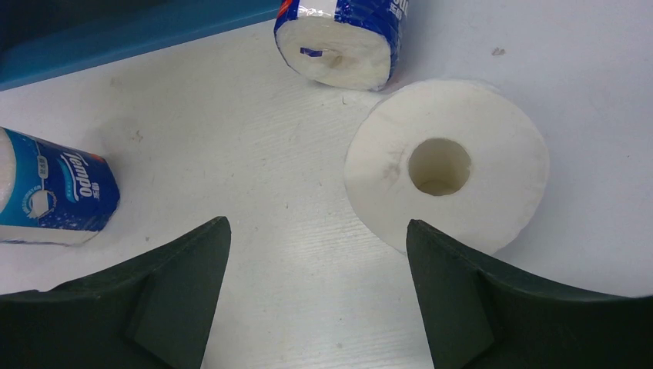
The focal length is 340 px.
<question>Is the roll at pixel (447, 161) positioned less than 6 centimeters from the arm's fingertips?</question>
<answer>no</answer>
